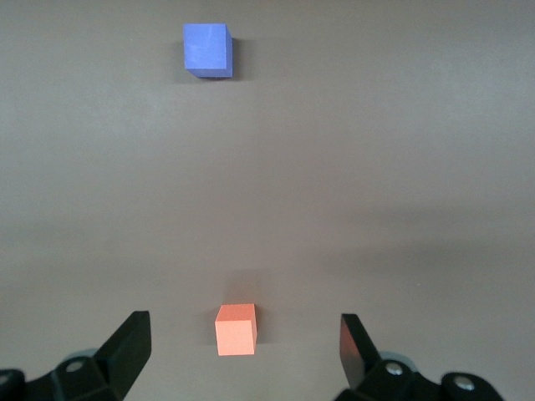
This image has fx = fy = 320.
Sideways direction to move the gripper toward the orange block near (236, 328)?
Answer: Left
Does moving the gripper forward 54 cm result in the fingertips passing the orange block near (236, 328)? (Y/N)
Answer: Y
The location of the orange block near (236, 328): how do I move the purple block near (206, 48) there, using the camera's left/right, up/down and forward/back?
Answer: Right by 3.2 cm, then down by 42.1 cm, then forward by 8.2 cm
